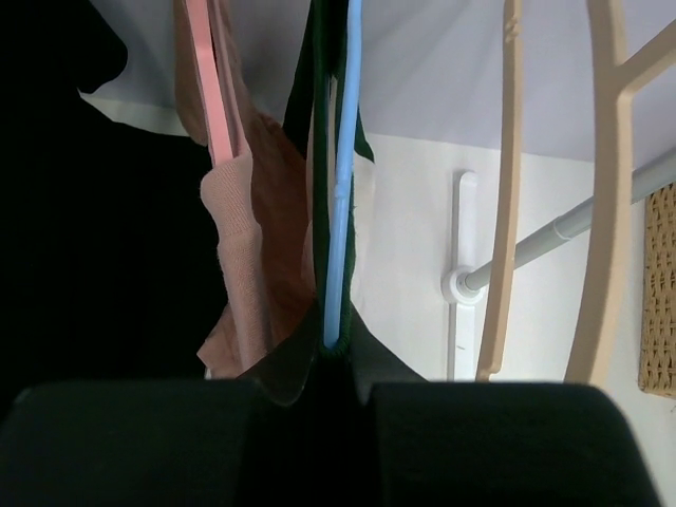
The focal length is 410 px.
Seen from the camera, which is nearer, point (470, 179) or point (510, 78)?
point (510, 78)

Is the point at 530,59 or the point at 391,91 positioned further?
the point at 391,91

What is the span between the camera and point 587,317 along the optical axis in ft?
0.58

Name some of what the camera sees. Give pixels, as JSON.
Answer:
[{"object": "dusty-pink shirt", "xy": [254, 232]}, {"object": "pink hanger", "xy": [211, 74]}, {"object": "blue hanger", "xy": [340, 211]}]

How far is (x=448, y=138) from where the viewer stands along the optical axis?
66.5 centimetres

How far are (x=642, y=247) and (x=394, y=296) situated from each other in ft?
1.46

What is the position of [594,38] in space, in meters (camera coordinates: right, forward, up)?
(0.133, 0.213, 0.115)

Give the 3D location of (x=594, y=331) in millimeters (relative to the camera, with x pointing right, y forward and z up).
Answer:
(109, 174, -31)

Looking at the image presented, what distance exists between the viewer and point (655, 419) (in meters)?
0.60

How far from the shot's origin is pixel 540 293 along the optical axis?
2.058 ft

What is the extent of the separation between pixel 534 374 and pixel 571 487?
2.094ft

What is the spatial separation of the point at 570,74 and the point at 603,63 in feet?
1.25

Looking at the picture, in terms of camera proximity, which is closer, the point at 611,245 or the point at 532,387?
the point at 532,387

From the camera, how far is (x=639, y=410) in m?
0.60

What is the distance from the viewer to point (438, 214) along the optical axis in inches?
25.11

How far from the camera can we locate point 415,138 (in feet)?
2.20

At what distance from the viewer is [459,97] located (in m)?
0.57

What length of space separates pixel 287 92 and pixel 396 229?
0.822 ft
